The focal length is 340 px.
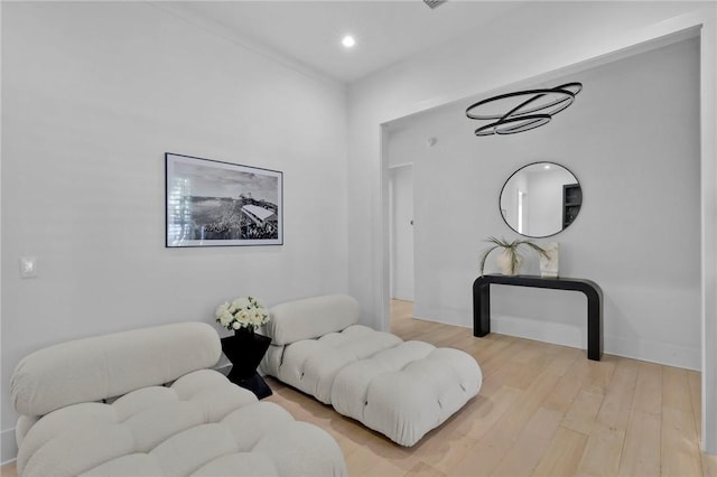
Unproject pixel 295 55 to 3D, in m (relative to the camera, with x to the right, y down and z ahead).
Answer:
(-0.63, -1.83, 3.37)

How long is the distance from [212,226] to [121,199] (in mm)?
659

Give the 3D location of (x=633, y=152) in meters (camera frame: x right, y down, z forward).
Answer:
(2.79, -0.87, 3.44)

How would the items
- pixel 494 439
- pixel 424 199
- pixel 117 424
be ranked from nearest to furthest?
pixel 117 424 < pixel 494 439 < pixel 424 199

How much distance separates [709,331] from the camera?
195 cm

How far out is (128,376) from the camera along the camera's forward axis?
210cm

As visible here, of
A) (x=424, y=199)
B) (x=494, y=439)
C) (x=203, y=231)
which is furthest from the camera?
(x=424, y=199)

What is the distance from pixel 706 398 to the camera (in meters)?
1.94

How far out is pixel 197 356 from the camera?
2.40 metres

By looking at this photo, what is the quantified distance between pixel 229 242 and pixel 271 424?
1.73 m

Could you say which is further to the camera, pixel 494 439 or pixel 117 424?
pixel 494 439

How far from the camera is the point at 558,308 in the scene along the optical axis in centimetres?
390

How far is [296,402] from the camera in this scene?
2592mm

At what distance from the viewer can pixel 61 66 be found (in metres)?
2.16

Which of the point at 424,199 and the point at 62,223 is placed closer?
the point at 62,223

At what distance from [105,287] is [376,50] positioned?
10.0 ft

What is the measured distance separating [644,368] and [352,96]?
4.07 meters

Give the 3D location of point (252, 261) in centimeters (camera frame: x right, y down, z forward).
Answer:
(-99, 21, 316)

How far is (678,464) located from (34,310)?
3.80m

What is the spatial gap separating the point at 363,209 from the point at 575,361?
2652 millimetres

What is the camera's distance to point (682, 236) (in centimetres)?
321

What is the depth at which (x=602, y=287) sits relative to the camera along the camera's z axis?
11.9ft

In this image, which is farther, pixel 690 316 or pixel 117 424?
pixel 690 316
